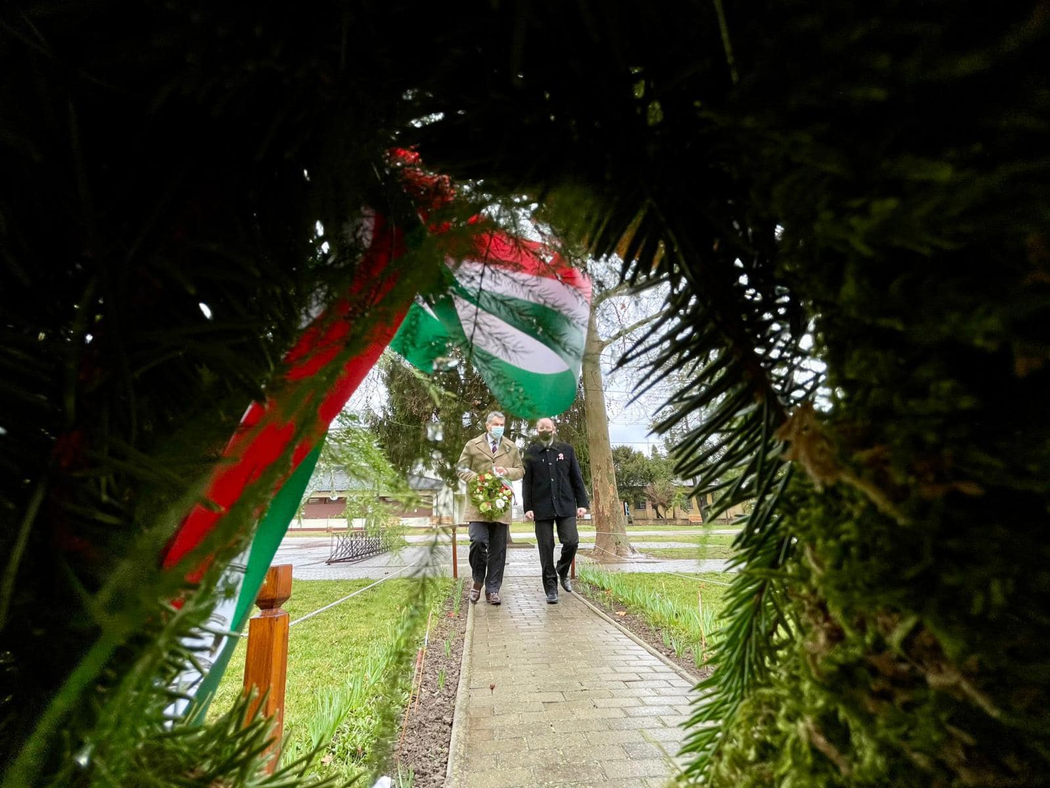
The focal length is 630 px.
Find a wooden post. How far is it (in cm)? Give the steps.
Pixel: (270, 651)
Edge pixels: (268, 771), (272, 567)
Size in pixels = √((272 - 268)² + (771 - 567)²) = 204 px
Real size ≈ 78.7 cm
Depth = focal length × real size / size in pixels = 630 × 78.7 / 204 = 243.0 cm
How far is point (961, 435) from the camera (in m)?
1.248
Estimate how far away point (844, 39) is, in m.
1.258
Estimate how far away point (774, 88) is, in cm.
129.5
